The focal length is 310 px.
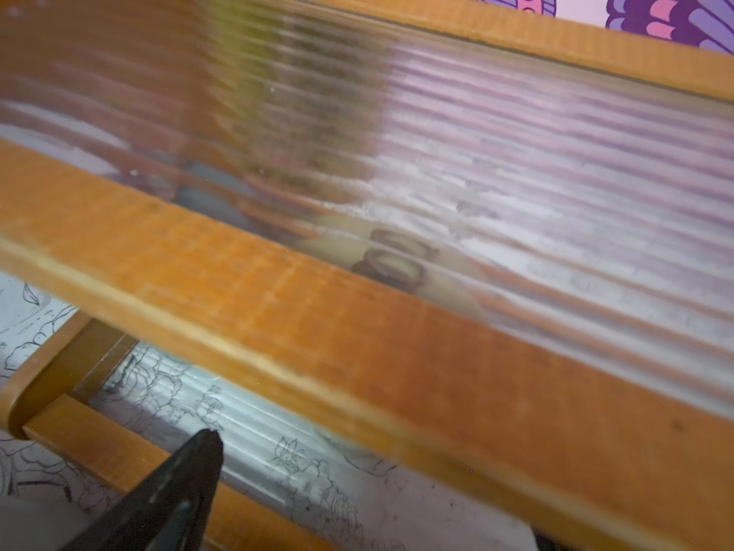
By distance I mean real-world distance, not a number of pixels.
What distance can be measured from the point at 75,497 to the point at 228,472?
74 millimetres

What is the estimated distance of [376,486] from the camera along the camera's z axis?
16.8 cm

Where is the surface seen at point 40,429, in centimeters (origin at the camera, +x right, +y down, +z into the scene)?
(-16.6, 7.3, 15.8)

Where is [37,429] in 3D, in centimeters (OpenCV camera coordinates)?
(-16.7, 7.3, 15.7)

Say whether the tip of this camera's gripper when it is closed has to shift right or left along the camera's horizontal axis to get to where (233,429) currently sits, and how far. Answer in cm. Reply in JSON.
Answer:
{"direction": "left", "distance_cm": 7.8}

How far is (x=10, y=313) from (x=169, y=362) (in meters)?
0.118

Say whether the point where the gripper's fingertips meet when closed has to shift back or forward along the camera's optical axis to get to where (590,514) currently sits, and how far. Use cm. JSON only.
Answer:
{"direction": "back", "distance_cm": 4.3}

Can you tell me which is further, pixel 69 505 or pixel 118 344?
pixel 118 344

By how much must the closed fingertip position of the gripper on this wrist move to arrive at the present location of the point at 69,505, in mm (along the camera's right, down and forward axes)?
(-150, 58, 61)

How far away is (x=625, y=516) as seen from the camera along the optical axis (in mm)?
52

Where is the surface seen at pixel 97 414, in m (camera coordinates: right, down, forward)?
(-0.148, 0.071, 0.170)

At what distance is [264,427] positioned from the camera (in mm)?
181

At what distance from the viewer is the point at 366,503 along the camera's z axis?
16.4cm

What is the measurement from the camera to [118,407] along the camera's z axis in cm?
18.2

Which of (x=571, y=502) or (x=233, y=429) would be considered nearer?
(x=571, y=502)

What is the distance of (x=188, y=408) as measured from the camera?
18.4cm

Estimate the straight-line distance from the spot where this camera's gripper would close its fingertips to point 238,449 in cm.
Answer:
11.5

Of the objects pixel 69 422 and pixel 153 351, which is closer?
pixel 69 422

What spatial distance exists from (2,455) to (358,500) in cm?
19.2

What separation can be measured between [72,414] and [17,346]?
76 mm

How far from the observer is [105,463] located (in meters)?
0.157

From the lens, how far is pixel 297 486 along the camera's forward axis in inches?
6.56

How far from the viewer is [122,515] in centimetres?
6.3

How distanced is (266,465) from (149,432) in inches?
2.76

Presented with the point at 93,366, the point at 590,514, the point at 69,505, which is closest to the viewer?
the point at 590,514

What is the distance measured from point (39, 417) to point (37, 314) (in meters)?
0.084

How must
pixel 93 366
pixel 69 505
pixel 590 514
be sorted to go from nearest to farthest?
1. pixel 590 514
2. pixel 69 505
3. pixel 93 366
